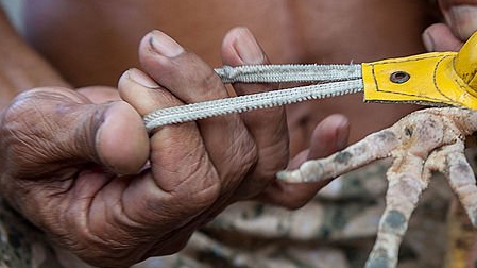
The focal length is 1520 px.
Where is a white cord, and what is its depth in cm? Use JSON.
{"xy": [248, 102], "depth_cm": 62.6}
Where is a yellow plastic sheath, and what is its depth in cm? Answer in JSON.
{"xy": [460, 74], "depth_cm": 64.3}
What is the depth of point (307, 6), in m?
0.82
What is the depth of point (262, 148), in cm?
67.5
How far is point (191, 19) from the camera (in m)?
0.82
